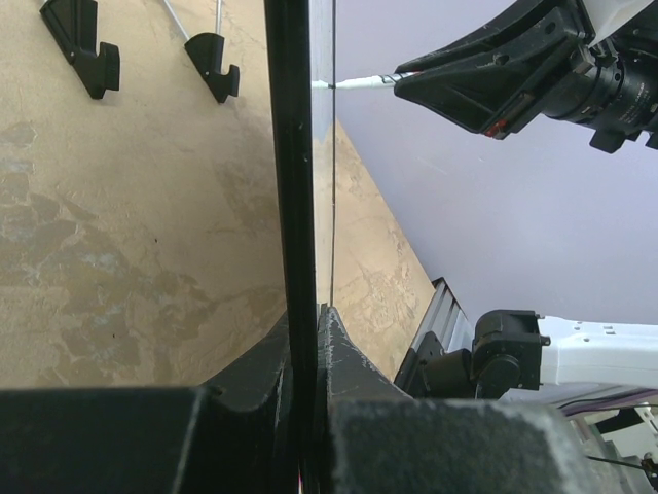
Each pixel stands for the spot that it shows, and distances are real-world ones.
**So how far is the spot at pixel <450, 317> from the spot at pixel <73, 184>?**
60.6 cm

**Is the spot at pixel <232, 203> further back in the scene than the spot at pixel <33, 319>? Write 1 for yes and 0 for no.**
1

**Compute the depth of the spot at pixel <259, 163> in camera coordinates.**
44.2 cm

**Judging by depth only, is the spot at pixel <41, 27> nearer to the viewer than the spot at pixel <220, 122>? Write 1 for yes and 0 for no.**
1

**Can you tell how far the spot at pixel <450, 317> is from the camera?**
70.5 cm

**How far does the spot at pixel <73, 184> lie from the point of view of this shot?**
25.3 cm

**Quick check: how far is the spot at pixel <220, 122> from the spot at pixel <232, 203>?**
10.0 cm

